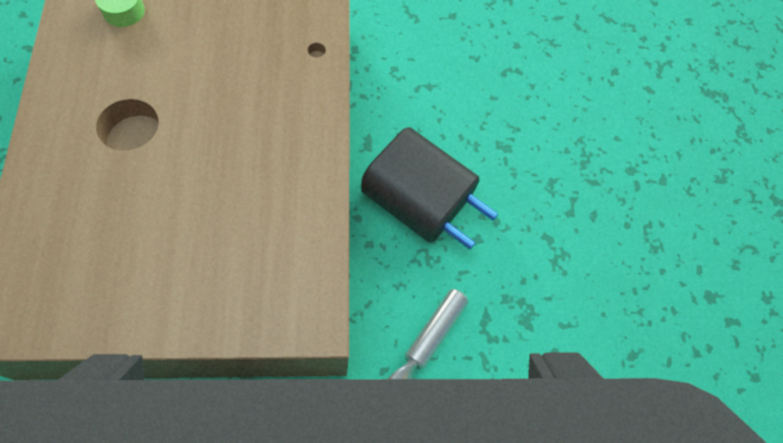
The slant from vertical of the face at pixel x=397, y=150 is 90 deg.
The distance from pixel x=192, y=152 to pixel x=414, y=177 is 9.7cm.
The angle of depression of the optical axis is 67 deg.
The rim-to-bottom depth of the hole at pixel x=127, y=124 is 1.3cm.
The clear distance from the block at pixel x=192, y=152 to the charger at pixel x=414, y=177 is 0.6cm.
